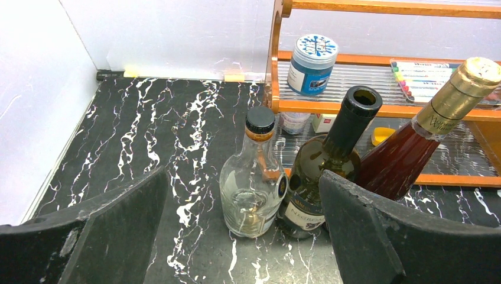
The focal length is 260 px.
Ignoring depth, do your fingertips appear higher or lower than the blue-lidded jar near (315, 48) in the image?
Lower.
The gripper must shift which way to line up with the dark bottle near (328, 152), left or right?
Right.
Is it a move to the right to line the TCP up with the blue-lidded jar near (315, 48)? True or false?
True.
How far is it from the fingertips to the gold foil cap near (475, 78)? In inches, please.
Approx. 7.3 in.
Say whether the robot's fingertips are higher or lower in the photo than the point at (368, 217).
Higher.
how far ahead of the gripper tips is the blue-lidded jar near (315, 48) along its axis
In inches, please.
Approx. 10.0 in.
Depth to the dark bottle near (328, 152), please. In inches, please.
Approx. 10.4 in.
